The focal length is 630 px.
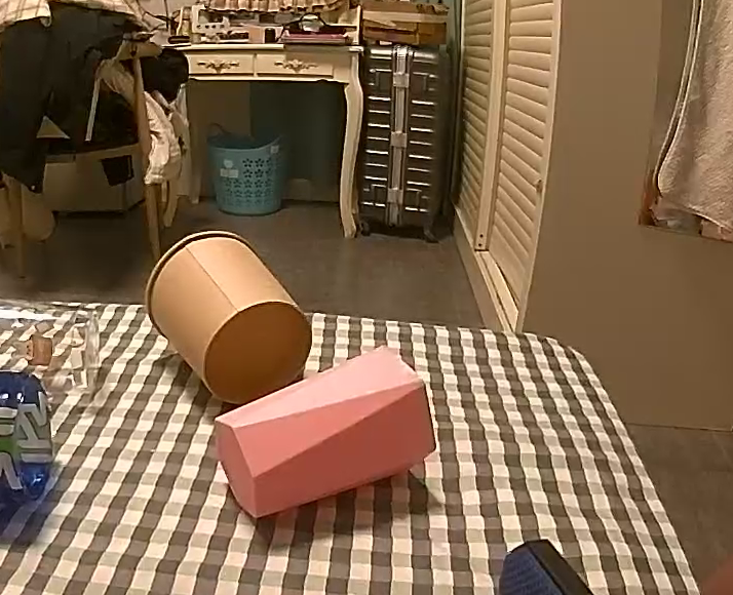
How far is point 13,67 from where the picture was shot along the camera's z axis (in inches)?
53.59

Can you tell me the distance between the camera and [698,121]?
1.06 metres

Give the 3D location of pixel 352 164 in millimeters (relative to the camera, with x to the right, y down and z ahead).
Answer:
(-41, -480, 2267)

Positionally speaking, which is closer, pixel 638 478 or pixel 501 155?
pixel 638 478

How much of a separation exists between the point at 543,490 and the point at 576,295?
37.55 inches

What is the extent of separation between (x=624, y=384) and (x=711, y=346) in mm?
224

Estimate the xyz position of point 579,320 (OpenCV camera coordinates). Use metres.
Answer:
(0.434, 0.039, 1.236)

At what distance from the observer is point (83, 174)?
88.39 inches

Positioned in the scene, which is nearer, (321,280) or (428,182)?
(321,280)

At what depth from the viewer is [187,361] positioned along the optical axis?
38.1 centimetres

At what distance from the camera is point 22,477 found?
0.26 meters

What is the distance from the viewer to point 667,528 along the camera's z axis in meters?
0.30

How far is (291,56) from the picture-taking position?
83.42 inches

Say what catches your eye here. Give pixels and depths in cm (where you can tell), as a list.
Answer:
- brown paper cup [231, 317]: 35.1 cm
- pink faceted cup [323, 433]: 28.5 cm
- clear cup [21, 341]

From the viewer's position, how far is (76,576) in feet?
0.79

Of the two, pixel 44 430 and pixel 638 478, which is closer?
pixel 44 430

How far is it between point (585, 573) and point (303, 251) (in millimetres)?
1978

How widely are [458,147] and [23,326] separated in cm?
223.4
